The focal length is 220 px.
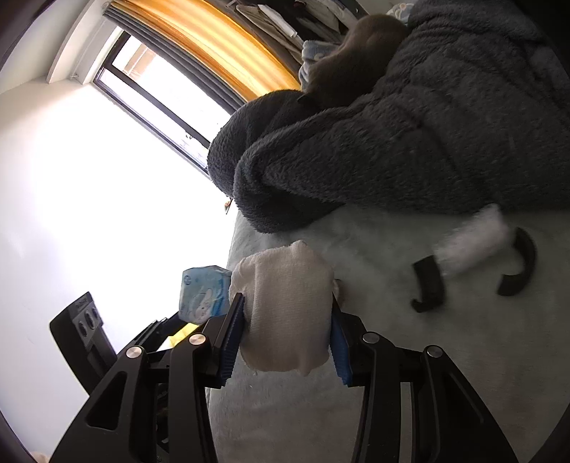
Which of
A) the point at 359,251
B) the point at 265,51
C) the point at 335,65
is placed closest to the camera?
the point at 359,251

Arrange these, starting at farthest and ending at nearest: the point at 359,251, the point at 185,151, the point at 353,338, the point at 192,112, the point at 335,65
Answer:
the point at 185,151 → the point at 192,112 → the point at 335,65 → the point at 359,251 → the point at 353,338

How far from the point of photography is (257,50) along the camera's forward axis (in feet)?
4.295

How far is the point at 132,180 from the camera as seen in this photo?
1.387 m

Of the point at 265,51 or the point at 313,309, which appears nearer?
the point at 313,309

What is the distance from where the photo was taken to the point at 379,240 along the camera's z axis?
0.209 m

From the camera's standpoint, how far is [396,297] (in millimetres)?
156

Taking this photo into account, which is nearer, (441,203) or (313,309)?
(313,309)

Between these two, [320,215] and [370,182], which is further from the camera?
[320,215]

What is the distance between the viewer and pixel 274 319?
0.303 ft

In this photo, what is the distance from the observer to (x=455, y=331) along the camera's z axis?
4.13 inches

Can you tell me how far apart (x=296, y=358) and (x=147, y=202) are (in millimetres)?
1703

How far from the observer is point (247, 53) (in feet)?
4.303

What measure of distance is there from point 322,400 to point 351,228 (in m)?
0.183

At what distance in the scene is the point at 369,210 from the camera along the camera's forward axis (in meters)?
0.245

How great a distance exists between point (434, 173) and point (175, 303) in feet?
4.502

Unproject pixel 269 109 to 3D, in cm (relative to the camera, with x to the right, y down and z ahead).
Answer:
(-2.3, -18.6, 30.0)

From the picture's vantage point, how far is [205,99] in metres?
1.824

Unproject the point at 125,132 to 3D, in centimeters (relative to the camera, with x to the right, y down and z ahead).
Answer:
(-151.0, -96.0, 154.8)

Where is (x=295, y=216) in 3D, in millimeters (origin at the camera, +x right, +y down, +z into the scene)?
(14, -20, 297)

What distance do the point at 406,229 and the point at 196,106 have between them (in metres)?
2.327

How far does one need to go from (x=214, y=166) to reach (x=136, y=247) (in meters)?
1.148

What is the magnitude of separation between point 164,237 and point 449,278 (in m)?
1.580
